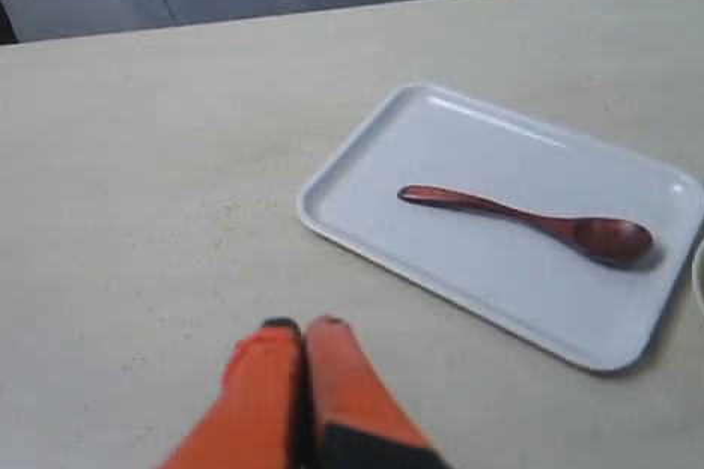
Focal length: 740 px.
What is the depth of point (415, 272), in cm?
52.3
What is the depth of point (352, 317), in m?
0.507
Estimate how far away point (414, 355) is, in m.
0.483
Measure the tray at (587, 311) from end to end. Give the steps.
Real size ≈ 25.8 cm
Edge pixels: (356, 131), (672, 289)
Apparent size = √((672 − 356)² + (289 − 131)²) = 353 px
